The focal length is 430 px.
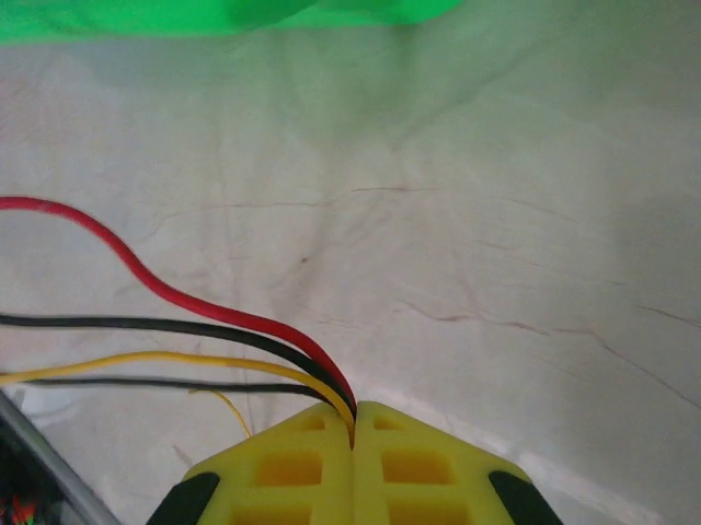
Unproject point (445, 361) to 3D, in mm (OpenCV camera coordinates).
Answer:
(39, 38, 166)

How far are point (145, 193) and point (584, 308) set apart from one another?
0.25 m

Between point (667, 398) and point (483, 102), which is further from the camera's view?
point (483, 102)

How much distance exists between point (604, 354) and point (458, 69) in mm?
110

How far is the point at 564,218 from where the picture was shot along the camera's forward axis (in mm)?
140

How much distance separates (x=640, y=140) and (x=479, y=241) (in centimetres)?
5.7

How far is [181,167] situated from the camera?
25.1 cm

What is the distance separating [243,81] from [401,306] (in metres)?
0.14

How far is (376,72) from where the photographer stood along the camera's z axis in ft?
0.57

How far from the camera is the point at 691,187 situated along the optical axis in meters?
0.12

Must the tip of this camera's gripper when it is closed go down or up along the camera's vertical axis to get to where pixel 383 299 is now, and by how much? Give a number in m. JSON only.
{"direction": "up", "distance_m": 0.020}

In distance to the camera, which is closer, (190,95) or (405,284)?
(405,284)

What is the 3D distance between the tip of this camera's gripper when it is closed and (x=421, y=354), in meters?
0.08

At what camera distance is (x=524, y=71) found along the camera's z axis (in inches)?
5.66

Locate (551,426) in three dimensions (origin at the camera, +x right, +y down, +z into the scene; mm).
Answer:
(70, 55, 146)

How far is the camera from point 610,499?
13.7 centimetres

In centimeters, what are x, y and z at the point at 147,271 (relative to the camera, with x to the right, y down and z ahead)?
(-12.8, 0.5, 27.7)

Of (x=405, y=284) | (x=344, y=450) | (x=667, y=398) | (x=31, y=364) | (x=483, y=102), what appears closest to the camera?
(x=344, y=450)

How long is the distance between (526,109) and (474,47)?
0.100 feet

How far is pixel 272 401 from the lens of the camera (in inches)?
8.70

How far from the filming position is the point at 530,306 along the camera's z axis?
14.7 cm

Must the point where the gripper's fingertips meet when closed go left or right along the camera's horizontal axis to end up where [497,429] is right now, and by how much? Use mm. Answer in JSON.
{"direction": "right", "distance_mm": 54}

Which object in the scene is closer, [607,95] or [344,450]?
[344,450]

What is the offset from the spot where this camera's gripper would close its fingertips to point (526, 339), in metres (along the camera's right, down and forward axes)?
(0.061, -0.009, 0.056)

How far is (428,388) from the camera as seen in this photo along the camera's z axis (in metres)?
0.17

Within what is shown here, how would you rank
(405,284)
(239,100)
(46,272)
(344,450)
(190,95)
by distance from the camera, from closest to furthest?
(344,450)
(405,284)
(239,100)
(190,95)
(46,272)

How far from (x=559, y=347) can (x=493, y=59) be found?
10.2 cm
